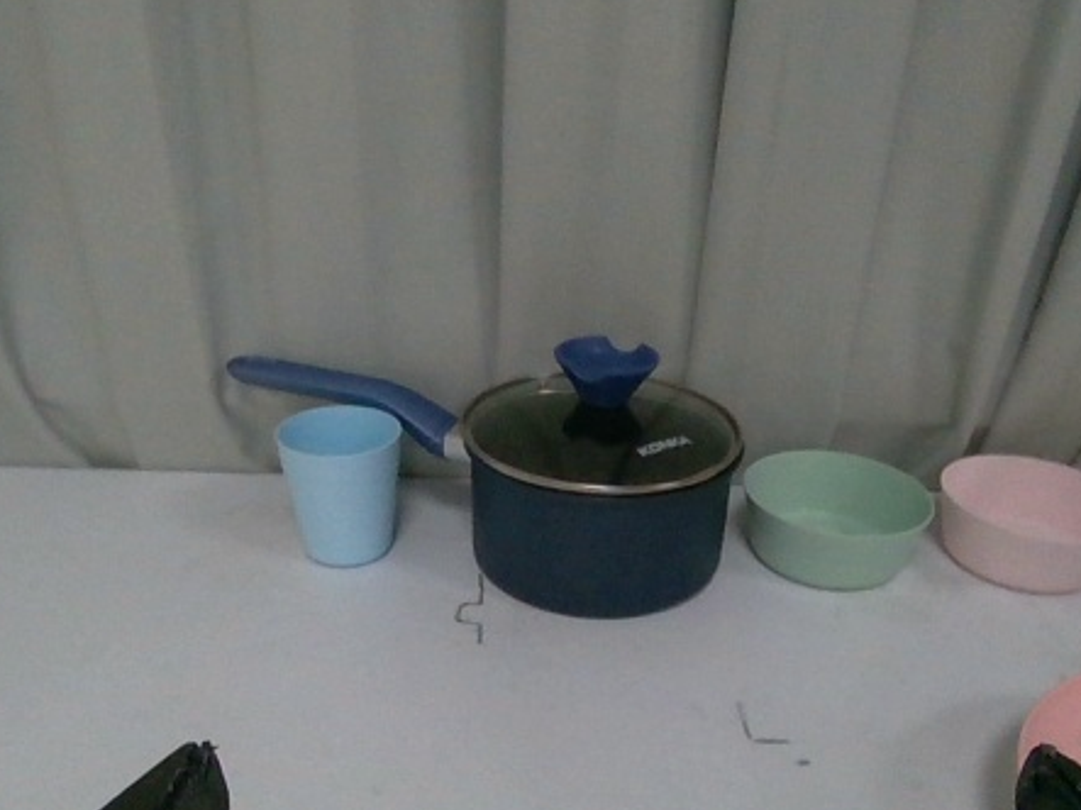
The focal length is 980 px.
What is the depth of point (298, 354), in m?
0.66
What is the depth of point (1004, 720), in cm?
51.2
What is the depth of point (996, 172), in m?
0.58
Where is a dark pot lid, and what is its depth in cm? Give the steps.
Location: (530, 430)
Endpoints: (464, 429), (739, 443)
Apparent size = sqrt((739 - 464)^2 + (443 - 429)^2) = 275 px
Real size: about 16.3 cm
Depth = focal length * real size / apparent size = 980 * 16.3 / 275 = 58.1 cm
